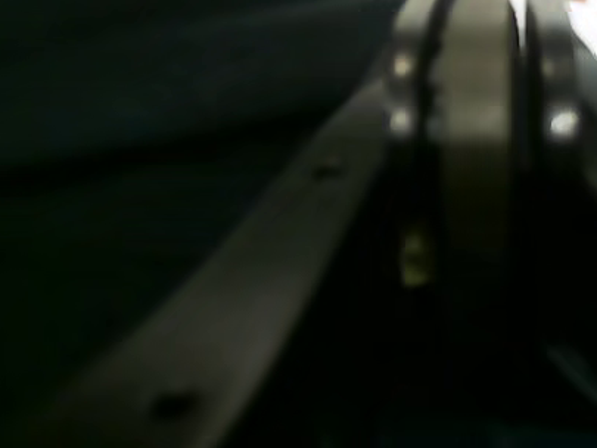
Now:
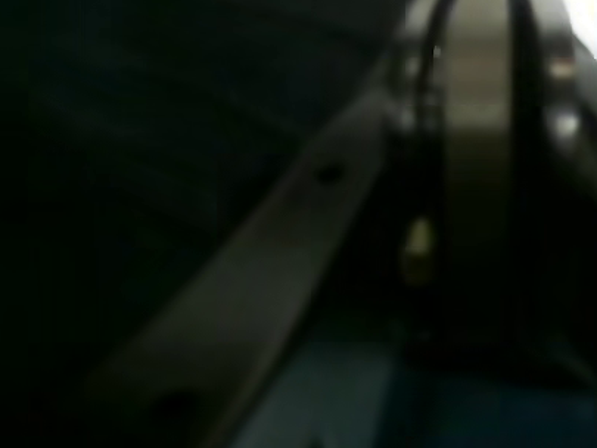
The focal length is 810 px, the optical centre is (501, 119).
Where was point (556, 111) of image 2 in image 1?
on the gripper
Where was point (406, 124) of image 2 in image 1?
on the gripper
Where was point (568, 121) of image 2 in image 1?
on the gripper
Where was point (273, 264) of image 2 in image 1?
on the gripper
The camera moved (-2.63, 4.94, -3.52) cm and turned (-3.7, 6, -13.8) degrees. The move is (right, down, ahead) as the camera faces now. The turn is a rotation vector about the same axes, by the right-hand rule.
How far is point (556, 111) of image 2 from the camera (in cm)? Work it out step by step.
Match in image 1: it moves with the camera, so can't triangulate
Estimated depth ≈ 9.7 cm
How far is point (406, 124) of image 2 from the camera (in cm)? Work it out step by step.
Match in image 1: it moves with the camera, so can't triangulate
Estimated depth ≈ 9.4 cm
